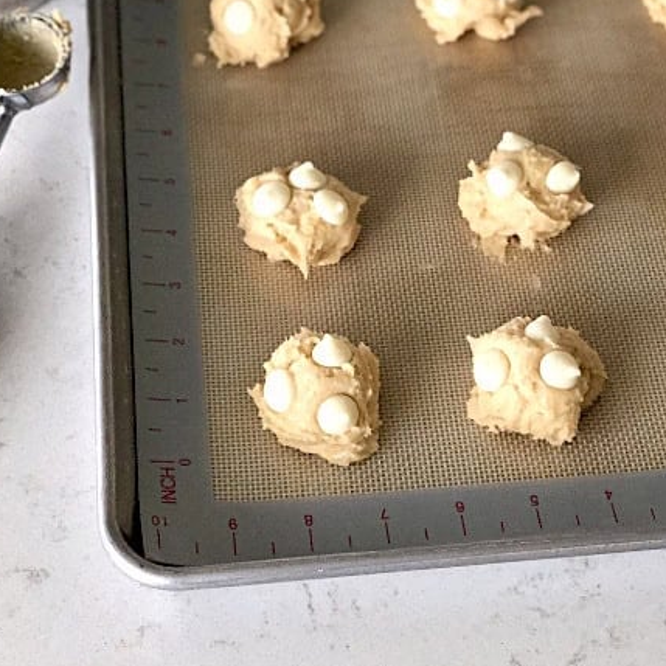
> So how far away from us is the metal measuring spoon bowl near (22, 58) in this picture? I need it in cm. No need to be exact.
81 cm.
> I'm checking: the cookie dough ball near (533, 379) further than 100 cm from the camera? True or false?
False.
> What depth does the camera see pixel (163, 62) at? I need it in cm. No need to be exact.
83 cm.
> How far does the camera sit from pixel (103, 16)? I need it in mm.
831 mm.
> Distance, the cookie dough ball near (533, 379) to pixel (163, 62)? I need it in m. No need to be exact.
0.21 m.
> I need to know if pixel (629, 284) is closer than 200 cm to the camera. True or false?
True.
